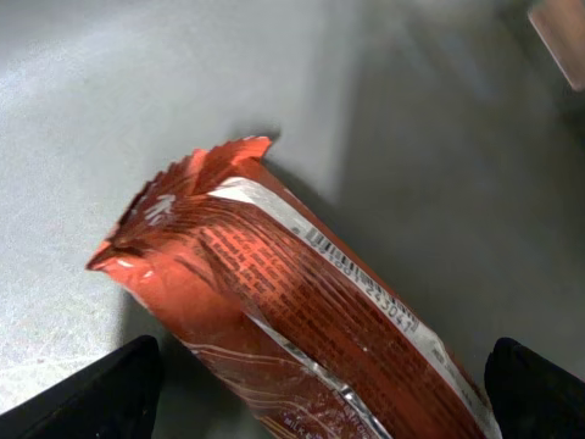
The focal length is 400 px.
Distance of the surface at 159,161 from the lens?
10.3 cm
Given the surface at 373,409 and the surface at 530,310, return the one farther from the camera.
the surface at 530,310
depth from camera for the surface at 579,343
11.5 cm
